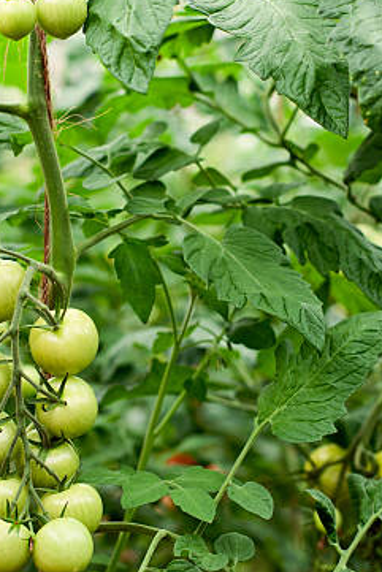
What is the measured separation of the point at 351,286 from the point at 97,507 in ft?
1.34

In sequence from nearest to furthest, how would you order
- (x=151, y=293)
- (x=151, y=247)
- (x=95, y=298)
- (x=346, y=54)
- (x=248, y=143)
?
(x=346, y=54)
(x=151, y=293)
(x=151, y=247)
(x=95, y=298)
(x=248, y=143)

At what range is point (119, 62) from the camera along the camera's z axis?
1.67 ft

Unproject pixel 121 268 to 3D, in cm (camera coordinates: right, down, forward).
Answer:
(-6, -1, 74)

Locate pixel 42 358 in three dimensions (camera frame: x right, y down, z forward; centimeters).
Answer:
(-9, 5, 56)

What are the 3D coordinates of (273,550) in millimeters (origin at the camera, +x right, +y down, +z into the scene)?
(127, 410, 1414)

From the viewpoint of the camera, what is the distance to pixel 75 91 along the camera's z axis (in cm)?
143

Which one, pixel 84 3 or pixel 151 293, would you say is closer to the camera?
pixel 84 3

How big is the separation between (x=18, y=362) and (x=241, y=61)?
221 mm

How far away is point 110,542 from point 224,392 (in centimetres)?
53

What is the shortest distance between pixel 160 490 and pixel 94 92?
0.68 metres

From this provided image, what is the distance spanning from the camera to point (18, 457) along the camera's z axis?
1.88 feet

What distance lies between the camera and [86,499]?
0.55 meters

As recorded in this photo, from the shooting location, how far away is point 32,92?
1.93ft

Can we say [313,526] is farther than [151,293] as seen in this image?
Yes

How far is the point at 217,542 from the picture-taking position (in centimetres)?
63

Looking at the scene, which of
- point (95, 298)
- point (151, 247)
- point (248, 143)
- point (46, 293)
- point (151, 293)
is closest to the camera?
point (46, 293)

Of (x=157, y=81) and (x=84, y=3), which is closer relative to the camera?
(x=84, y=3)

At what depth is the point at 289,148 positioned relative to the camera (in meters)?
0.93

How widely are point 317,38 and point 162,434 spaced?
73cm

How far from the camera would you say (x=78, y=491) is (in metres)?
0.56

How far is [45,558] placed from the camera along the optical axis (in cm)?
52

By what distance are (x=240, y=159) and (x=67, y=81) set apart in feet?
1.26
